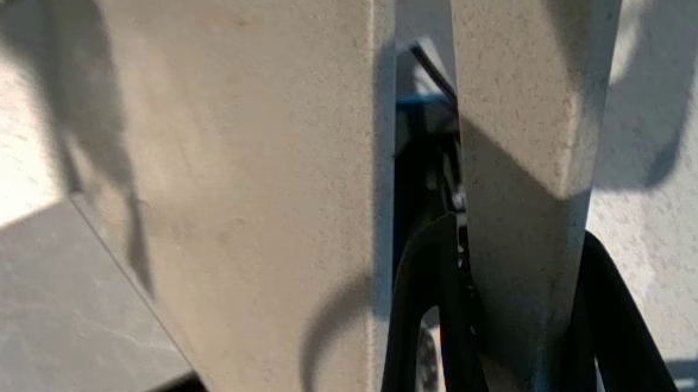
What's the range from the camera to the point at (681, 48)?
About 34.6 cm.

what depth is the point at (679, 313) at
About 40.7 cm.

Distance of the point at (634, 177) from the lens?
About 37.7 cm.

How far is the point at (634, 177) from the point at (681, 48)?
About 6.7 cm.

